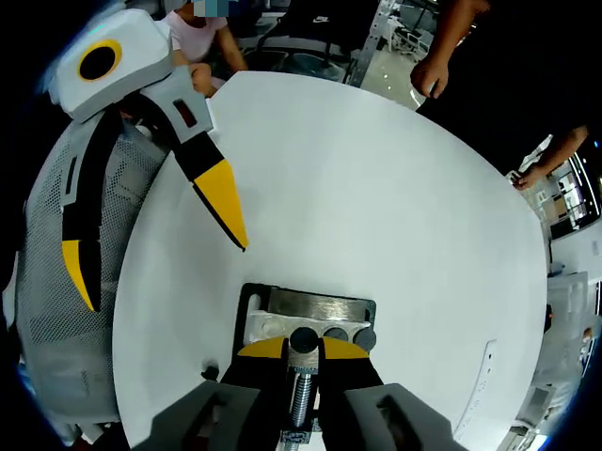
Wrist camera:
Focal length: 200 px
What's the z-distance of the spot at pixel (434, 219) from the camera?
Estimated at 24.1 centimeters.

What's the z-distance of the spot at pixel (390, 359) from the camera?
Estimated at 18.3 centimeters.

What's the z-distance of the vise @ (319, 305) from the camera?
Estimated at 15.0 centimeters.

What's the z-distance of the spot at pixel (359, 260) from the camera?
Estimated at 21.0 centimeters.

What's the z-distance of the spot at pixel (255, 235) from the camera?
Estimated at 20.4 centimeters.

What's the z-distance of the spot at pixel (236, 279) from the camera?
Estimated at 18.9 centimeters.

